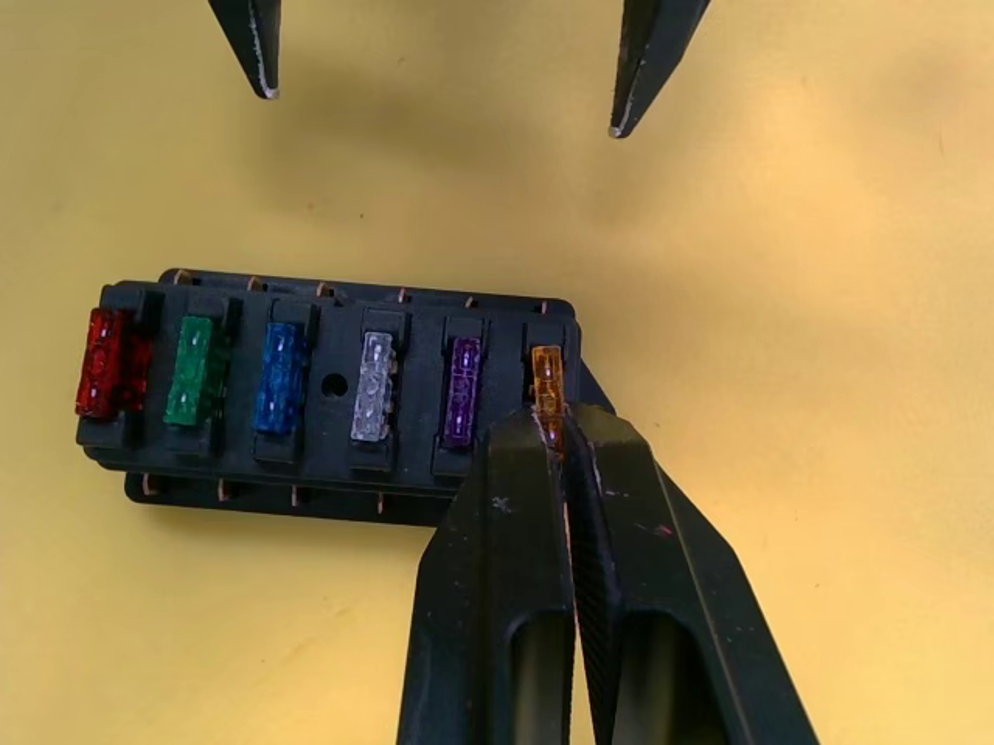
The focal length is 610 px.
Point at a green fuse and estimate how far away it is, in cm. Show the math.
Position in the image: (202, 349)
Endpoints: (189, 425), (210, 319)
Span in pixels = √((210 − 189)² + (425 − 319)²) = 108 px
Real span ≈ 1.8 cm
Depth = focal length × real span ÷ span in pixels = 610 × 1.8 ÷ 108 = 10.2 cm
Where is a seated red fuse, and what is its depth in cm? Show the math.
Position in the image: (118, 349)
Endpoints: (107, 418), (125, 310)
Span in pixels = √((125 − 107)² + (418 − 310)²) = 109 px
Real span ≈ 1.8 cm
Depth = focal length × real span ÷ span in pixels = 610 × 1.8 ÷ 109 = 10.1 cm
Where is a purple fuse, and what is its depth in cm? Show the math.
Position in the image: (463, 373)
Endpoints: (456, 447), (468, 337)
Span in pixels = √((468 − 456)² + (447 − 337)²) = 111 px
Real span ≈ 1.9 cm
Depth = focal length × real span ÷ span in pixels = 610 × 1.9 ÷ 111 = 10.4 cm
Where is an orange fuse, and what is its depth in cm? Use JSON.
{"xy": [547, 357], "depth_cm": 10.5}
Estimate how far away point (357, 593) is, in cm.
12.2
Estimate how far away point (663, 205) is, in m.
0.14
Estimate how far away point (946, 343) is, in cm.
13.6
